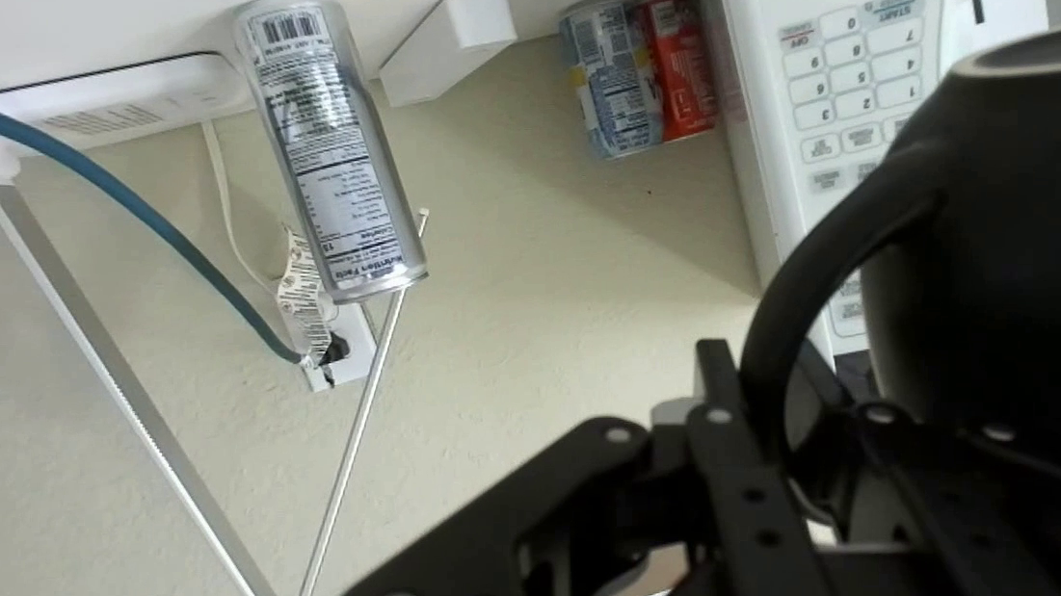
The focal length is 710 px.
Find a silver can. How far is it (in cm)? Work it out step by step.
Location: (293, 34)
Edges: (278, 161), (380, 126)
Apparent size = √((380 − 278)² + (161 − 126)²) = 108 px
Physical size ≈ 5.4 cm
Distance = focal length × physical size / apparent size = 710 × 5.4 / 108 = 35.5 cm
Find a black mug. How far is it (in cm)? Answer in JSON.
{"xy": [1034, 226], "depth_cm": 11.6}
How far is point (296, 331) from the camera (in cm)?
65.6
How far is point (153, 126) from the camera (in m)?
0.560
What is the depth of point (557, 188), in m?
0.677
